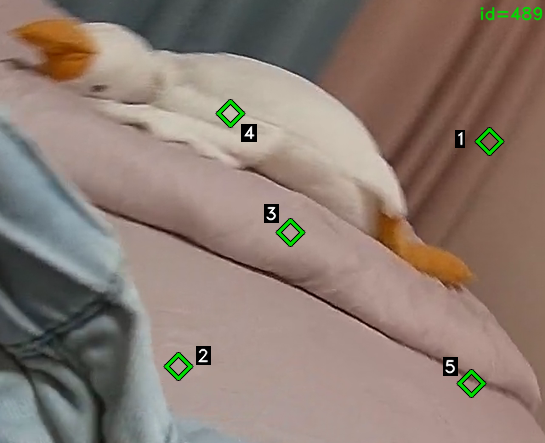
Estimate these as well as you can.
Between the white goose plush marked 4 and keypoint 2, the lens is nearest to keypoint 2.
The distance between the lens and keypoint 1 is 146.0 centimeters.
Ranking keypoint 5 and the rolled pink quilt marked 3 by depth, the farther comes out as keypoint 5.
